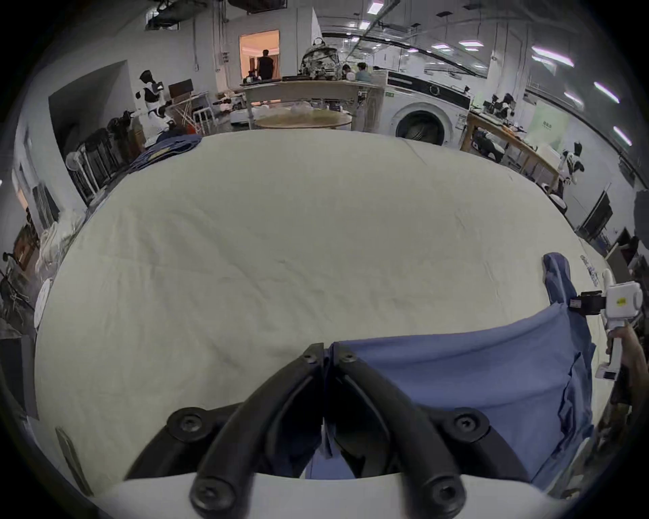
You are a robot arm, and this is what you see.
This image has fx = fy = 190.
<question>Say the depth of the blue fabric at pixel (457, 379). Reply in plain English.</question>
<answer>The camera is 5 in from the blue fabric at pixel (457, 379).</answer>
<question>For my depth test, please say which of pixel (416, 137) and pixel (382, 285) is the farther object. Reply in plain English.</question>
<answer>Pixel (416, 137) is farther.</answer>
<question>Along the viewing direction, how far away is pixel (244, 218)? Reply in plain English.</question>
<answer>Roughly 10 in from the viewpoint.</answer>
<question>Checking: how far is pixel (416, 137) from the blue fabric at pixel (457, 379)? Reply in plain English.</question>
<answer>Estimated: 53 in.</answer>
